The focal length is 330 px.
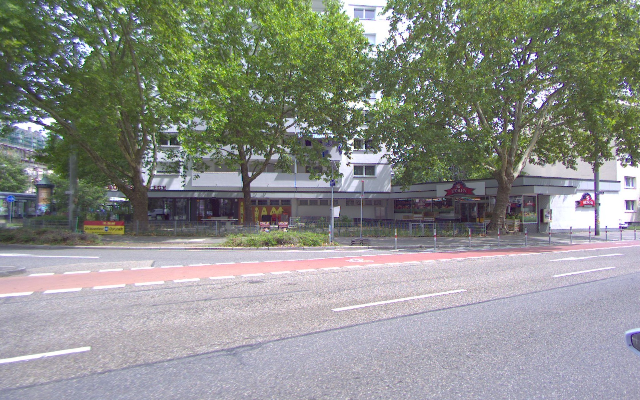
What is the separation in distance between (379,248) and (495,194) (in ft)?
46.7

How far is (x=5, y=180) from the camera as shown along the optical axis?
200 feet

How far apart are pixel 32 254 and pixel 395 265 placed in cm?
1130

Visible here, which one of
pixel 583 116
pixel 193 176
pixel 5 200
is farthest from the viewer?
pixel 5 200

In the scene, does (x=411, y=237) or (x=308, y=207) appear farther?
(x=308, y=207)

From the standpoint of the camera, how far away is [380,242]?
15.4 meters

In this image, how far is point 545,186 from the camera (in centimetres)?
2399

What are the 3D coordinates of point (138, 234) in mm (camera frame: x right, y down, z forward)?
(-10754, 1792, 19190)

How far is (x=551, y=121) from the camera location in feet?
78.6

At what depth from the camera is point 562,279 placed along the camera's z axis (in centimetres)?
690

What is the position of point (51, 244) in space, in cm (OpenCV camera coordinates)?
(-1160, 174, 1407)

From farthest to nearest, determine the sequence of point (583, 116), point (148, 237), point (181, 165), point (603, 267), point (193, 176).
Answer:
point (193, 176)
point (181, 165)
point (148, 237)
point (583, 116)
point (603, 267)

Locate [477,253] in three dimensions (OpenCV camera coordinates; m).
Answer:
(5.38, 1.72, 11.41)

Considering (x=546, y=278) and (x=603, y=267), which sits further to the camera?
(x=603, y=267)

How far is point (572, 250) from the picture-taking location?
1274 cm

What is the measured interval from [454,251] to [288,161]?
25711mm

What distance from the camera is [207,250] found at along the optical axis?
40.0ft

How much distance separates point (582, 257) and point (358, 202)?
2526 cm

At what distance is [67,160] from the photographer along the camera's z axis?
2445 centimetres

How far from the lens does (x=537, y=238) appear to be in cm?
1895

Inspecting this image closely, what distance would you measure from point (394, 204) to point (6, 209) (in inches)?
1779

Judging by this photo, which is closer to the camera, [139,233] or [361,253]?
[361,253]

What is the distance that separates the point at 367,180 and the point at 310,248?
75.3 ft
